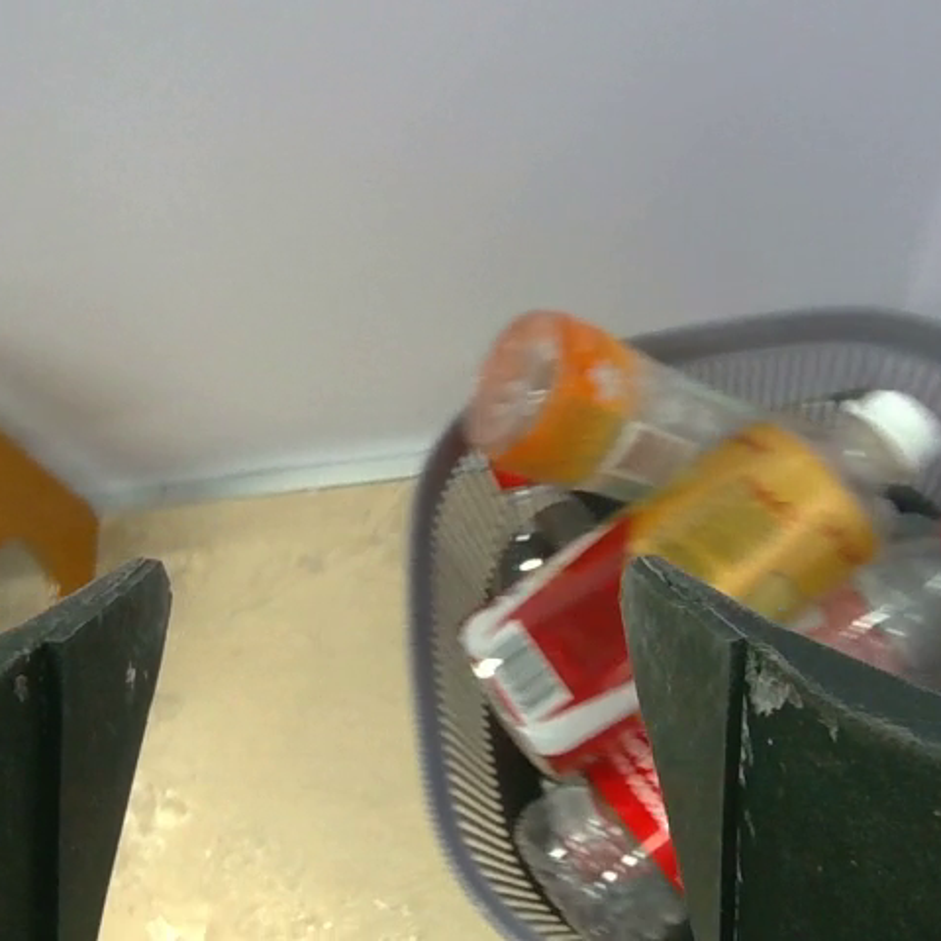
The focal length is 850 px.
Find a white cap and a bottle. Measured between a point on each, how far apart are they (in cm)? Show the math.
White cap: at (896, 416), depth: about 30.1 cm
Bottle: at (591, 420), depth: about 31.1 cm
Offset across the image: about 10.8 cm
Depth offset = 31.1 - 30.1 = 1.0 cm
Straight-line distance = sqrt(offset across the image^2 + depth offset^2) = sqrt(10.8^2 + 1.0^2) = 10.8 cm
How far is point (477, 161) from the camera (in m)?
0.470
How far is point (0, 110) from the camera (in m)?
0.442
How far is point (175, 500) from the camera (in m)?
0.775
